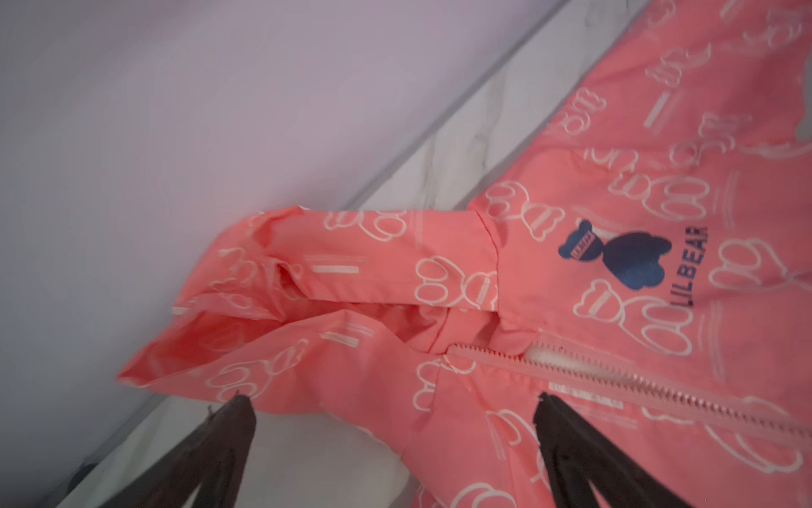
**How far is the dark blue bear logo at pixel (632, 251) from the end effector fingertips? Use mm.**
233

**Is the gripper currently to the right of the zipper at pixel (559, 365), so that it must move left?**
No

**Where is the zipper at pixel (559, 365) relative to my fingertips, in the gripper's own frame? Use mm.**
right 115, down 76, forward 88

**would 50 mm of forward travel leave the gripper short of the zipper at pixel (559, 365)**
Yes

